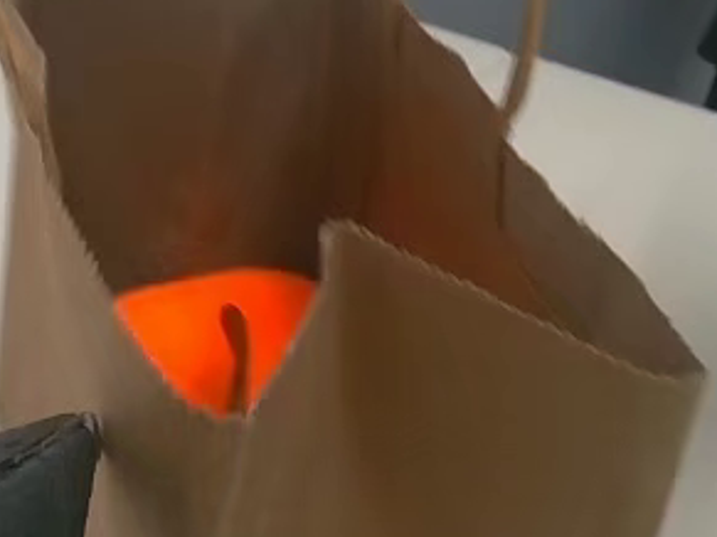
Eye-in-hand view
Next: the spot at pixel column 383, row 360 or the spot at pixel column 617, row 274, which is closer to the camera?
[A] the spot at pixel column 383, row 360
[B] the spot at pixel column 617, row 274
A
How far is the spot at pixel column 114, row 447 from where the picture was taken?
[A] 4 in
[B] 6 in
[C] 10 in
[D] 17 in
A
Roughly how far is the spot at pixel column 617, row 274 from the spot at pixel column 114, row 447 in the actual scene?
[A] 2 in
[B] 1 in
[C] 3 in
C
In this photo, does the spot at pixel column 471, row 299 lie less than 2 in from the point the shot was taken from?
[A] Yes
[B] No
B
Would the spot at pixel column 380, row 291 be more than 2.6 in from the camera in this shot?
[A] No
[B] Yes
B
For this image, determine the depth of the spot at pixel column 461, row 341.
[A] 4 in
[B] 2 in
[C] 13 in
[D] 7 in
A
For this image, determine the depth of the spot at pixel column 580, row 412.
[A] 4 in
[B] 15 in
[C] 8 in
A
